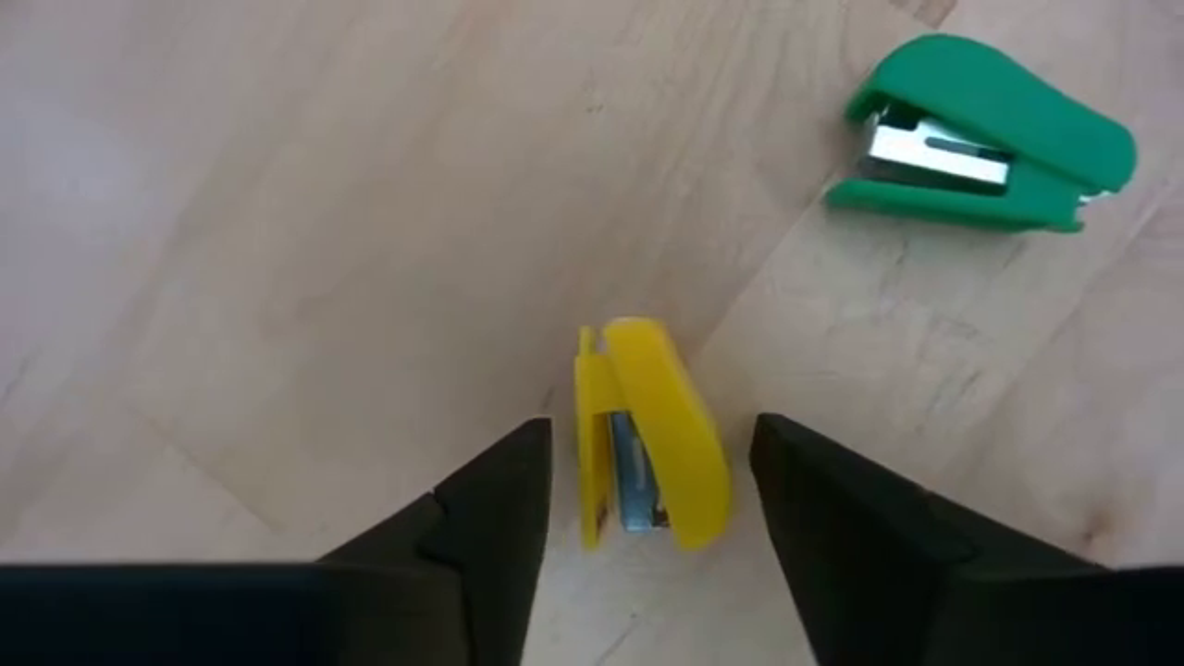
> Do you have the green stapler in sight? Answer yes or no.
Yes.
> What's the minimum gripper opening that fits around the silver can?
I don't see any silver can in this image.
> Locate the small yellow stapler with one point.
column 648, row 465
